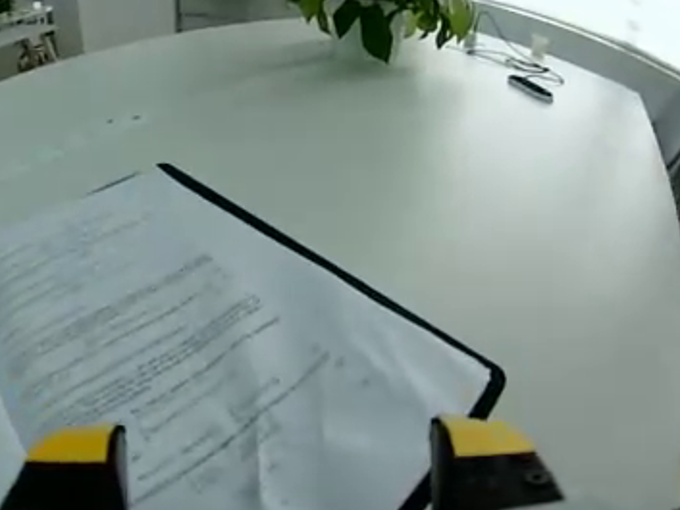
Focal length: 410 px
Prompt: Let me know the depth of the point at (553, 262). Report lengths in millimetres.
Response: Roughly 283 mm

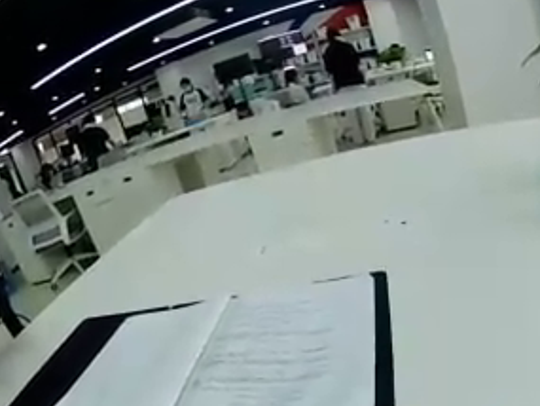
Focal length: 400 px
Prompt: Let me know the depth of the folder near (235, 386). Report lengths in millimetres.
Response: Roughly 338 mm

